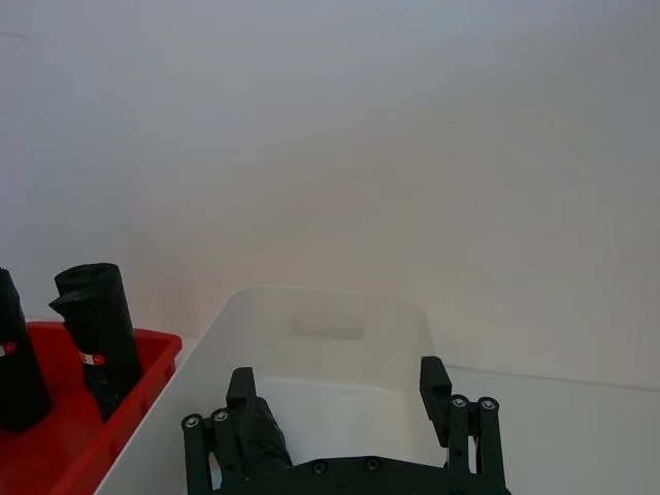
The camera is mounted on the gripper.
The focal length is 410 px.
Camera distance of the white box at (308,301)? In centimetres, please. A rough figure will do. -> Maybe 43 centimetres.
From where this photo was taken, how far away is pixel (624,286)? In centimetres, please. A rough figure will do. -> 42 centimetres or so.
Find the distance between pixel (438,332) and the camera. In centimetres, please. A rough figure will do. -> It's about 48 centimetres away.
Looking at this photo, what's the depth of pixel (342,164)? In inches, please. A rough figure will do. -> Somewhere near 16 inches.
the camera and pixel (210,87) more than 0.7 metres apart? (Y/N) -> N.
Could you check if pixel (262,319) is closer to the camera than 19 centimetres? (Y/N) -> N.
